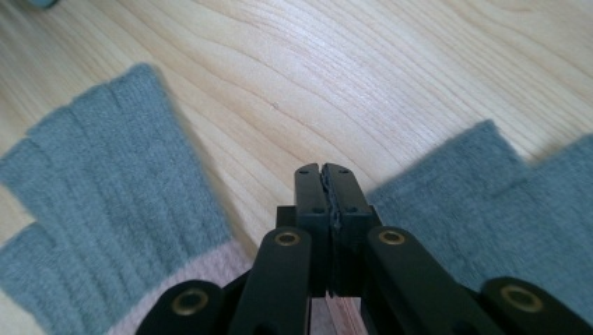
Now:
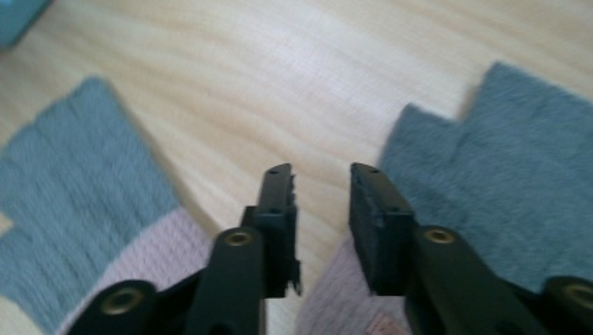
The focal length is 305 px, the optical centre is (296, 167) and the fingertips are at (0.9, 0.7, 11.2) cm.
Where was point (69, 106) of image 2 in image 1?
[112, 93]
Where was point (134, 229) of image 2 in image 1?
[179, 257]
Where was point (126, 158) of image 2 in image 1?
[175, 170]
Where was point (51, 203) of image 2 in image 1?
[82, 206]
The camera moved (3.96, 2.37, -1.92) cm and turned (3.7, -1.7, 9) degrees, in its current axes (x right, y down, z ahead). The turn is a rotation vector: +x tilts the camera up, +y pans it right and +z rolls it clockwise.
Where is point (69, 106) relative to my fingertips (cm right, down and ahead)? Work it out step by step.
In image 1: (112, 93)
Lens distortion: small
Corrected for the turn = (112, 93) rotated by (-3.7, 1.7, -9) degrees = (118, 143)
Disparity in x = 118 - 69 = 49 px
Pixels from centre = 118 - 296 = -178 px
Depth = (focal length * move right - pixels from centre * move ahead) / disparity = (305 * 3.96 - (-178) * (-1.92)) / 49 = (1207.8 - 341.76) / 49 = 866.04 / 49 = 17.7 cm
Right of the camera = (x - centre x) * depth / focal length = (69 - 296) * 17.7 / 305 = -13.2 cm
Down from the camera = (y - centre y) * depth / focal length = (106 - 167) * 17.7 / 305 = -3.5 cm
Offset = (right, down, depth) - fingertips = (-13.2, -3.5, 17.7) - (0.9, 0.7, 11.2) = (-14.1, -4.2, 6.5) cm
If I closed now, would that point be between the fingertips? no
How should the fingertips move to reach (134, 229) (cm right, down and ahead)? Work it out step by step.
In image 1: (179, 257)
Lens distortion: small
Corrected for the turn = (179, 257) rotated by (-3.7, 1.7, -9) degrees = (204, 295)
Disparity in x = 204 - 134 = 70 px
Pixels from centre = 204 - 296 = -92 px
Depth = (focal length * move right - pixels from centre * move ahead) / disparity = (305 * 3.96 - (-92) * (-1.92)) / 70 = (1207.8 - 176.64) / 70 = 1031.16 / 70 = 14.7 cm
Right of the camera = (x - centre x) * depth / focal length = (134 - 296) * 14.7 / 305 = -7.8 cm
Down from the camera = (y - centre y) * depth / focal length = (229 - 167) * 14.7 / 305 = 3.0 cm
Offset = (right, down, depth) - fingertips = (-7.8, 3.0, 14.7) - (0.9, 0.7, 11.2) = (-8.7, 2.3, 3.5) cm
If I closed now, would that point be between the fingertips? no
